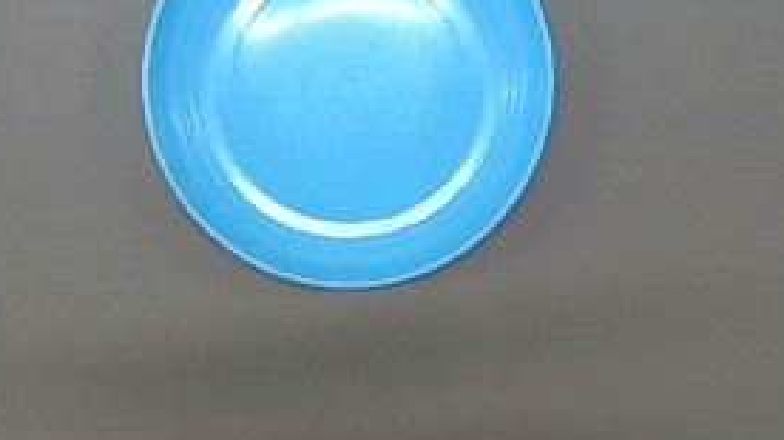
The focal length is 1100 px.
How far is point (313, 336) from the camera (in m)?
0.570
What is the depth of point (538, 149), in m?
0.531
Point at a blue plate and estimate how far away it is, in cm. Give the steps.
Location: (345, 66)
Opposite edges: (143, 82), (552, 82)
Size in the image = 552 - 143 = 409 px
Physical size ≈ 19.7 cm
Depth = focal length * physical size / size in the image = 1100 * 19.7 / 409 = 53.0 cm
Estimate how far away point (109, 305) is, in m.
0.567
